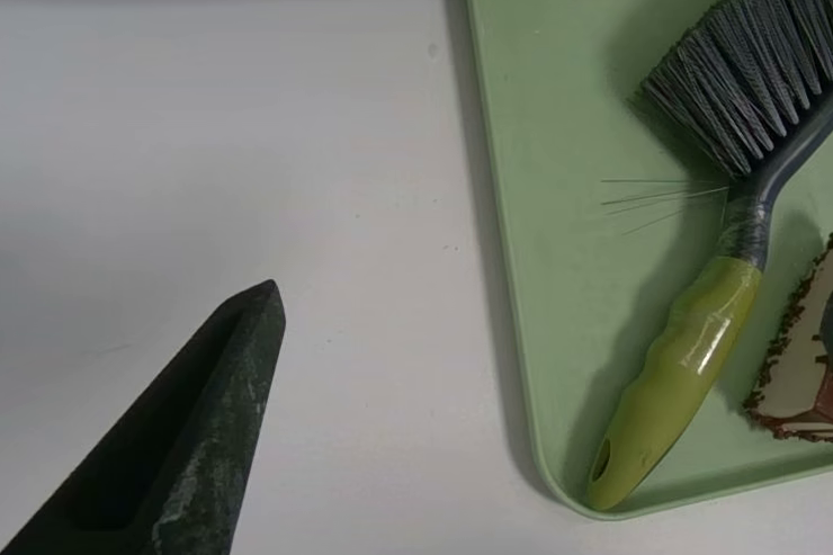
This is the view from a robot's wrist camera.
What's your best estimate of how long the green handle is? 4.5 inches
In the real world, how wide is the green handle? 1.0 inches
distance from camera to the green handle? 11.2 inches
